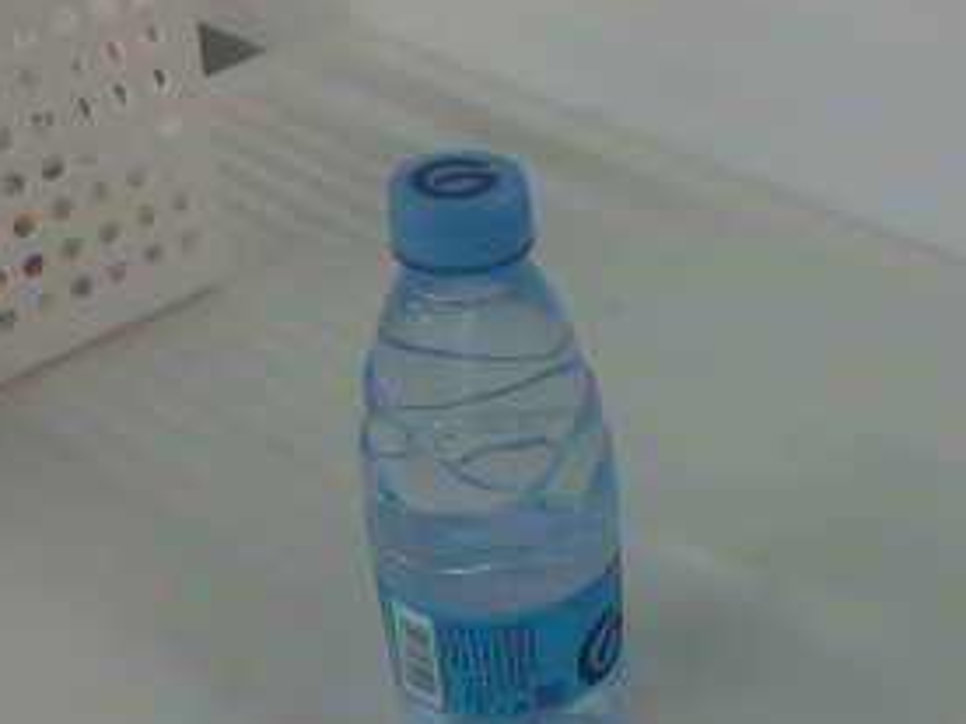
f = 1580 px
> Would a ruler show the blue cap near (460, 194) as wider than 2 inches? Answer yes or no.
No
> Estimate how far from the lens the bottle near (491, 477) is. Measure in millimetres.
About 374 millimetres.
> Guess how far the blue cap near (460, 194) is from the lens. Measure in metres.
Estimated at 0.348 metres.
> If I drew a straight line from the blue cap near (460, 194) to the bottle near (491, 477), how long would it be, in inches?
Around 2.6 inches, point to point.
